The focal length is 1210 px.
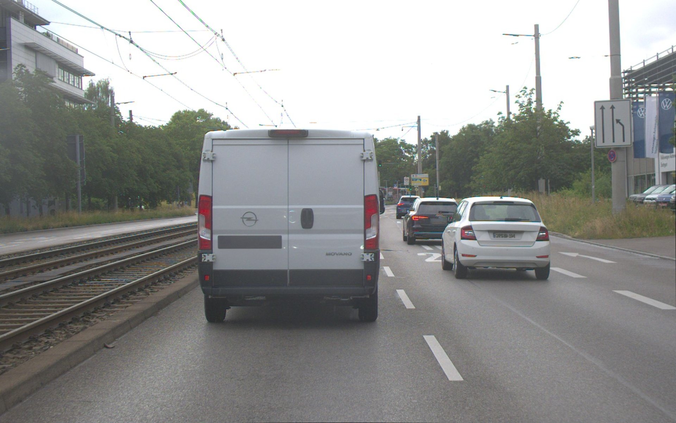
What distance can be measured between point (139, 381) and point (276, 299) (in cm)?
303

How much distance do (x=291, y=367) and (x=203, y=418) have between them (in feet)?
7.92

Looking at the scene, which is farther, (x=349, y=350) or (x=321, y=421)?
(x=349, y=350)

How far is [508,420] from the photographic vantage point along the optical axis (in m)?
8.11

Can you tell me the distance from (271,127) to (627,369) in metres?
4.45

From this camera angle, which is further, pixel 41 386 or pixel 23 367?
pixel 23 367

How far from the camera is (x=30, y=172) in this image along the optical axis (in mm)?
72977

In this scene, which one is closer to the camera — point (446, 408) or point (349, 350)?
point (446, 408)

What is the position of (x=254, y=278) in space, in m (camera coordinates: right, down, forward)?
(-0.86, 0.74, 12.72)

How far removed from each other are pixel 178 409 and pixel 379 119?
503 cm

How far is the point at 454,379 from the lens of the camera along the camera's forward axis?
978 centimetres

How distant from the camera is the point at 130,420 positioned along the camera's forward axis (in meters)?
8.12

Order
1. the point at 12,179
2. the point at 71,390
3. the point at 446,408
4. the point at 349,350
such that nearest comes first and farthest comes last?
the point at 446,408
the point at 71,390
the point at 349,350
the point at 12,179

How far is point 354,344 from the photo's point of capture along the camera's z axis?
1214 cm

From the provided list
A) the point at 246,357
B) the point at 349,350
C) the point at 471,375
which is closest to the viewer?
the point at 471,375

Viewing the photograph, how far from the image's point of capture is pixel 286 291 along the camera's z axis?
12643 millimetres

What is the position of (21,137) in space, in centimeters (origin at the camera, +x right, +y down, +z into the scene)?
(-1923, -425, 7388)

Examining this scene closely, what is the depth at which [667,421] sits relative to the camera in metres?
8.15

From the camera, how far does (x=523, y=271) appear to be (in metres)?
20.1

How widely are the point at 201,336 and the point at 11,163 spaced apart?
186ft

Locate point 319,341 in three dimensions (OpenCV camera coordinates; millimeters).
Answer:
(-171, 1384, 12508)

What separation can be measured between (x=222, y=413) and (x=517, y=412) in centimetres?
204

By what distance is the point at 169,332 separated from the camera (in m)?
13.1
